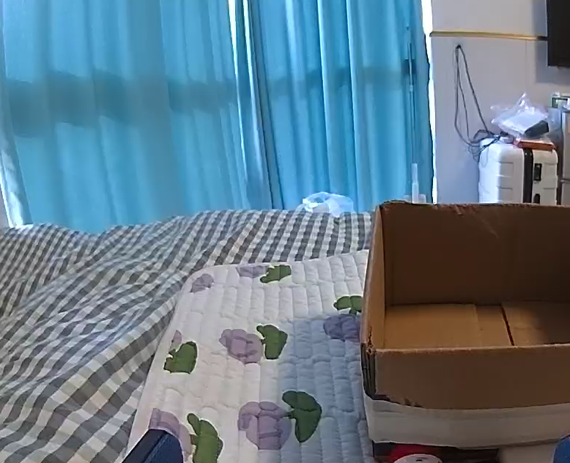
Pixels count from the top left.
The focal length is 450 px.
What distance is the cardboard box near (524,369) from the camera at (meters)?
That's 0.2 m.
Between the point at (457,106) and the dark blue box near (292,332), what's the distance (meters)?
I can't answer that: there isn't a dark blue box in the photo.
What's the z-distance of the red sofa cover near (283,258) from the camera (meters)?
This photo doesn't show any red sofa cover.
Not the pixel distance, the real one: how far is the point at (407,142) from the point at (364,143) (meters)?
Approximately 0.2 m.
